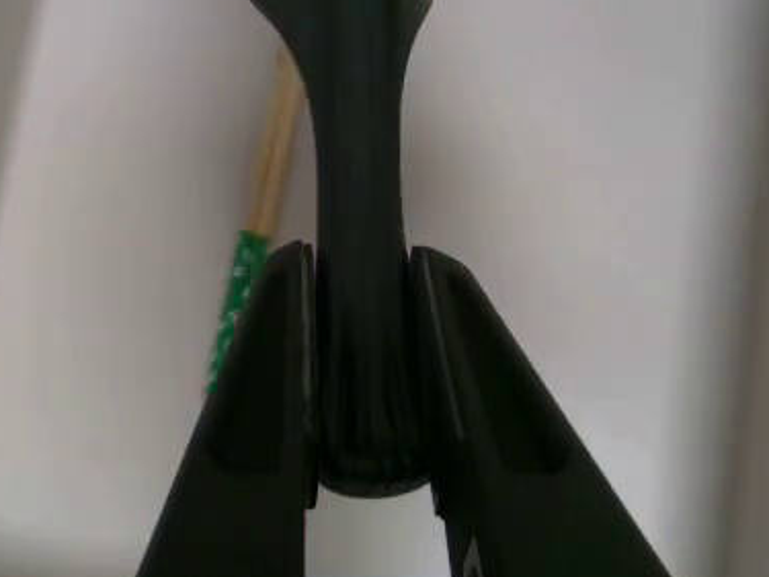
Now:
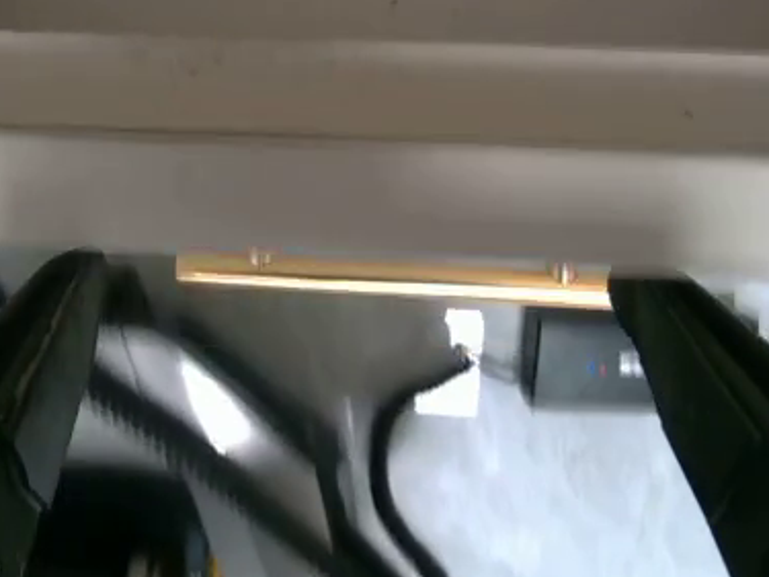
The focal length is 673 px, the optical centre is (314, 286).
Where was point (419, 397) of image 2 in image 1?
out of view
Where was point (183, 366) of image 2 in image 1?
out of view
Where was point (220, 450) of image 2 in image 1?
out of view
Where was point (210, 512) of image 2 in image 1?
out of view
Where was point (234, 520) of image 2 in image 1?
out of view
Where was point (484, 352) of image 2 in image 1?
out of view
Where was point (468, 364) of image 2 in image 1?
out of view
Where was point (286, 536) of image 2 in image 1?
out of view
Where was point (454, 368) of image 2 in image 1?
out of view
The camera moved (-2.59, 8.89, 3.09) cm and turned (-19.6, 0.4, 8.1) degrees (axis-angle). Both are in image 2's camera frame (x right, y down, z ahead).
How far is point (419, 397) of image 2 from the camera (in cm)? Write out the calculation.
Same point in image 1: out of view, so can't triangulate
Depth ≈ 64.0 cm
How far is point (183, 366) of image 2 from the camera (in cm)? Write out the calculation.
Same point in image 1: out of view, so can't triangulate
Depth ≈ 42.2 cm
